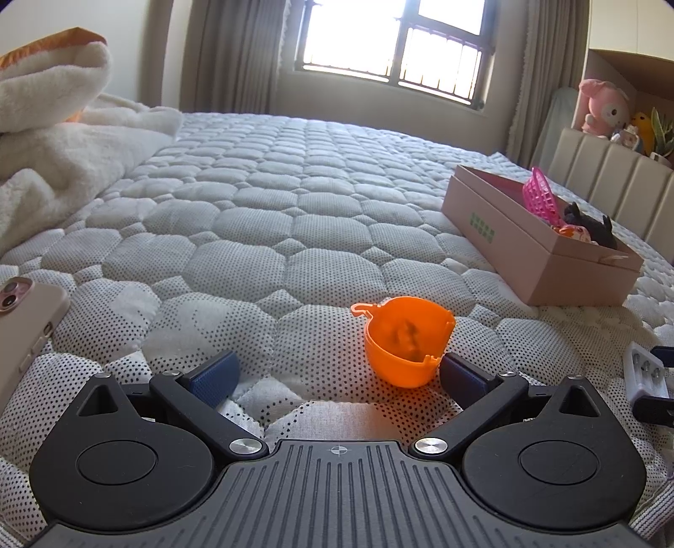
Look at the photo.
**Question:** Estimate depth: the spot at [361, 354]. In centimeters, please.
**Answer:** It's about 15.8 centimeters away.

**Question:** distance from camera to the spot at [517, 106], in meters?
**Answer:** Roughly 1.781 meters.

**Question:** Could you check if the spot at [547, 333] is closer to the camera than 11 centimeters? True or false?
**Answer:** false

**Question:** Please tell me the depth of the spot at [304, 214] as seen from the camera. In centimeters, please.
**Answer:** I'd estimate 30.3 centimeters.

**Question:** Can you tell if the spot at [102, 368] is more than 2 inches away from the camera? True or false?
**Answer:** true

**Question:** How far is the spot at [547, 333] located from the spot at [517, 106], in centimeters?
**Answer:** Roughly 235.5 centimeters.

